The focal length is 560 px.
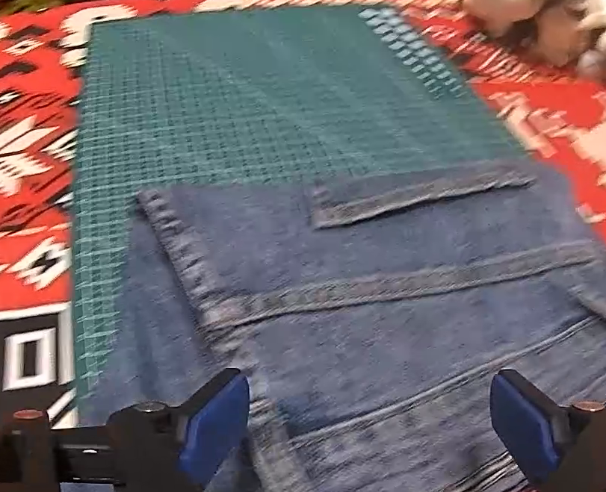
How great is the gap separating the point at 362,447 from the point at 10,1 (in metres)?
1.822

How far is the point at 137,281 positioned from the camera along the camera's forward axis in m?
0.246

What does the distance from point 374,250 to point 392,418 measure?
82 millimetres

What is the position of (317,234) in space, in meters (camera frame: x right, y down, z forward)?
(0.007, -0.005, 0.255)

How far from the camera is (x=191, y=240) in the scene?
24.5cm

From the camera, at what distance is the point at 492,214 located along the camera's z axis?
267 mm

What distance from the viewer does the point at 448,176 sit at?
28.5 cm

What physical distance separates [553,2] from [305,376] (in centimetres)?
42.1

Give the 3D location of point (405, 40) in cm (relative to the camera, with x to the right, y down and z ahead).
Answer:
(8.9, -18.6, 47.3)

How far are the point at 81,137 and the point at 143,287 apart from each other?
0.152 metres

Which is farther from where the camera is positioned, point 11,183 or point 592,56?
point 592,56

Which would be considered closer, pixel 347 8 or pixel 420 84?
pixel 420 84

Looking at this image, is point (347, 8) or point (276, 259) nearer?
point (276, 259)

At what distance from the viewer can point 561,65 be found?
0.475m

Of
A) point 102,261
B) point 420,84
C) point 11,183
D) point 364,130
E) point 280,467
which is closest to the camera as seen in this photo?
point 280,467

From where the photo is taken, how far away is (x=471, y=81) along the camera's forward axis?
433 millimetres

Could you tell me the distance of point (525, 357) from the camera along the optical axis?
214 millimetres

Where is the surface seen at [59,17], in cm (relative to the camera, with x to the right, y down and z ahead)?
(-24.5, -22.1, 47.7)

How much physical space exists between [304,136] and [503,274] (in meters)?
0.168

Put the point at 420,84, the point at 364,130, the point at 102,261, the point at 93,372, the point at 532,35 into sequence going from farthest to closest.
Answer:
the point at 532,35
the point at 420,84
the point at 364,130
the point at 102,261
the point at 93,372

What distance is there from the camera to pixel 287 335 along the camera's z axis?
0.215 meters

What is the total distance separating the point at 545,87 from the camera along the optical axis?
0.442 meters

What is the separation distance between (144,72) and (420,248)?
0.886ft
